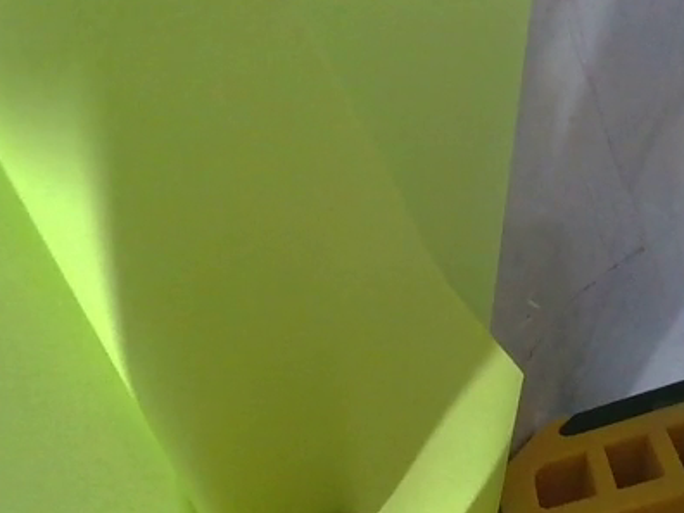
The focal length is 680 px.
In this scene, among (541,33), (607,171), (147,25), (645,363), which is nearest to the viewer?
(147,25)

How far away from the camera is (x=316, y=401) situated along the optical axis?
0.081 m

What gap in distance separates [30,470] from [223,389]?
0.067ft

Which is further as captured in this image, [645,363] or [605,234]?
[645,363]

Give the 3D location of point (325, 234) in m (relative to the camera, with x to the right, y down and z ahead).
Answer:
(-0.002, -0.002, 0.078)

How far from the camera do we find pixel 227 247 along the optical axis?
71 millimetres

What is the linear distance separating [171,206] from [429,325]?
0.133 feet

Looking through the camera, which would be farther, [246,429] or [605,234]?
[605,234]

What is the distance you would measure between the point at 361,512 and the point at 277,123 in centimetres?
5.3

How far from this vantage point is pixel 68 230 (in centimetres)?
6.1

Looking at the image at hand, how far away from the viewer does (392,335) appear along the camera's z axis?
8.7 centimetres

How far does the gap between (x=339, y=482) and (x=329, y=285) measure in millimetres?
26

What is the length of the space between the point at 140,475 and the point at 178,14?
48mm

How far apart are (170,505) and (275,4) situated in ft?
0.183

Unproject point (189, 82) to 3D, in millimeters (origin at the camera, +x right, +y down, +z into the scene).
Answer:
(-14, -16, 64)

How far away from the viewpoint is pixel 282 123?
0.237ft

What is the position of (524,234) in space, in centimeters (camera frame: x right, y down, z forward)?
(2.9, -0.3, 10.8)

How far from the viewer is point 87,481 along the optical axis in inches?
2.73

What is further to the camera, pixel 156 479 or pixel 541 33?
pixel 541 33

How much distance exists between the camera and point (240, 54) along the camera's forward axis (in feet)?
0.219

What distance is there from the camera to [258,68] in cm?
6.8

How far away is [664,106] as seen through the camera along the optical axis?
0.126 meters

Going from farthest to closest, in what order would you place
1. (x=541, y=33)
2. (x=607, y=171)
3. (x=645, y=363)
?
(x=645, y=363) → (x=607, y=171) → (x=541, y=33)
